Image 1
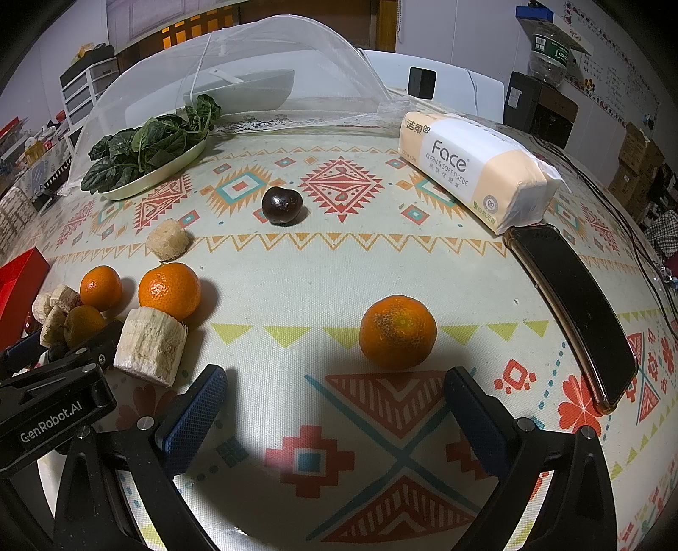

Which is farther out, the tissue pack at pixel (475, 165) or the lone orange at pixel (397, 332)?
tissue pack
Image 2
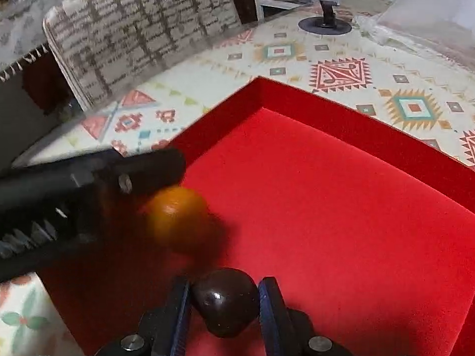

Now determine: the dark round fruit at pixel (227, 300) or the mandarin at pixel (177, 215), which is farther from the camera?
mandarin
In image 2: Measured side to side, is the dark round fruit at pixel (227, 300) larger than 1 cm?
yes
